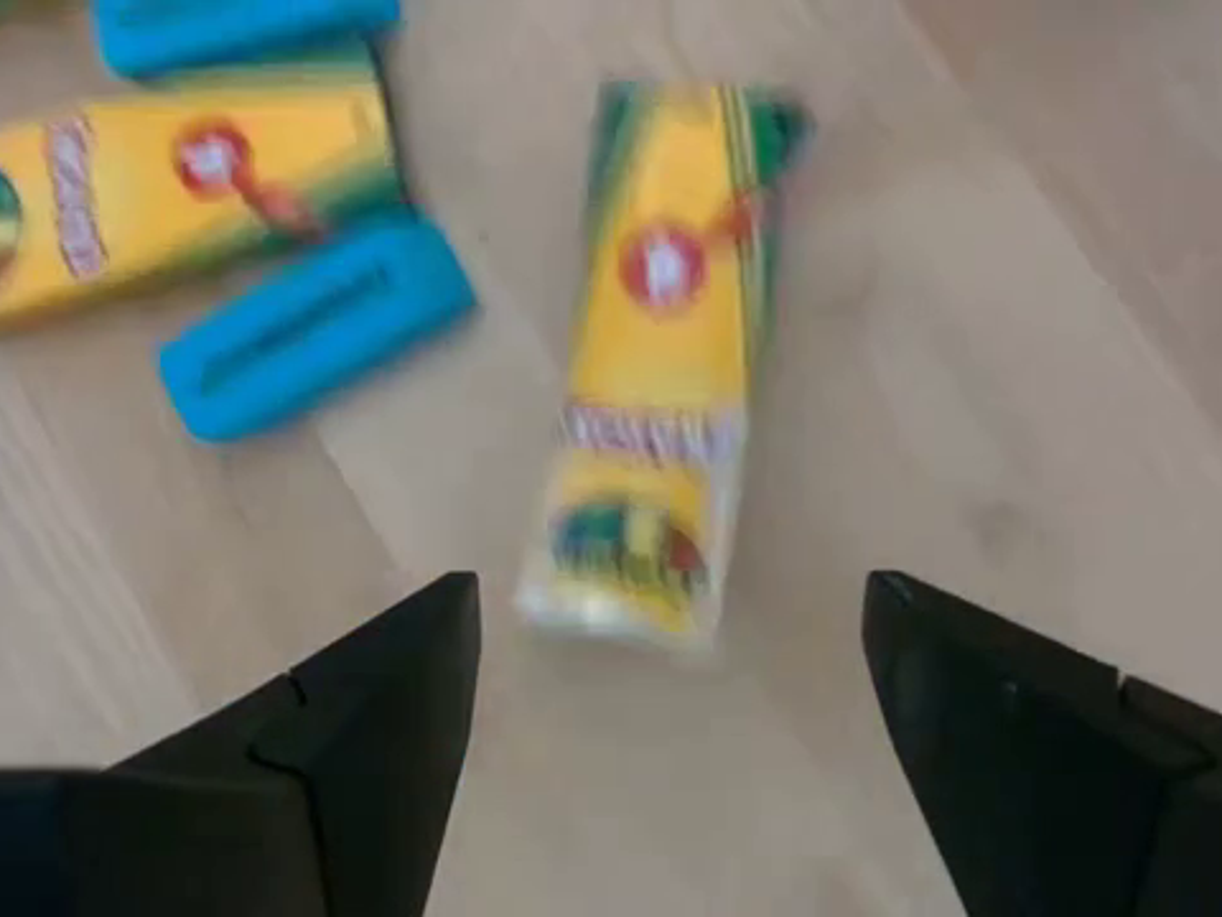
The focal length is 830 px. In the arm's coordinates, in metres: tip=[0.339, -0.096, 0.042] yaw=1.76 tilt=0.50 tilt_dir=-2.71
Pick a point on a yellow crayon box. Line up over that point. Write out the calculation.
Yellow crayon box: pixel (110, 194)
Going straight down, the gripper lands at: (677, 597)
Error right in the picture ~ -0.107 m
Error up in the picture ~ 0.074 m
Picture right, in the arm's axes = (cos(yaw), sin(yaw)) = (cos(1.76), sin(1.76)) = (-0.188, 0.982)
Picture up, in the arm's axes = (-sin(yaw), cos(yaw)) = (-0.982, -0.188)
Move = error right * picture right + error up * picture up = -0.107 * (-0.188, 0.982) + 0.074 * (-0.982, -0.188) = (-0.053, -0.119) m
Goal = tip + move = (0.339, -0.096) + (-0.053, -0.119) = (0.286, -0.215) m
Distance to move = sqrt((-0.053)**2 + (-0.119)**2) = 0.130 m
Lined up to begin with (within 0.02 m)? 0.130 >= 0.02, so no
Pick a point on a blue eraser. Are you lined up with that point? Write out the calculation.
Blue eraser: pixel (375, 291)
Going straight down, the gripper lands at: (677, 597)
Error right in the picture ~ -0.055 m
Error up in the picture ~ 0.055 m
Picture right, in the arm's axes = (cos(yaw), sin(yaw)) = (cos(1.76), sin(1.76)) = (-0.188, 0.982)
Picture up, in the arm's axes = (-sin(yaw), cos(yaw)) = (-0.982, -0.188)
Move = error right * picture right + error up * picture up = -0.055 * (-0.188, 0.982) + 0.055 * (-0.982, -0.188) = (-0.044, -0.064) m
Goal = tip + move = (0.339, -0.096) + (-0.044, -0.064) = (0.295, -0.160) m
Distance to move = sqrt((-0.044)**2 + (-0.064)**2) = 0.078 m
Lined up (within 0.02 m)? 0.078 >= 0.02, so no
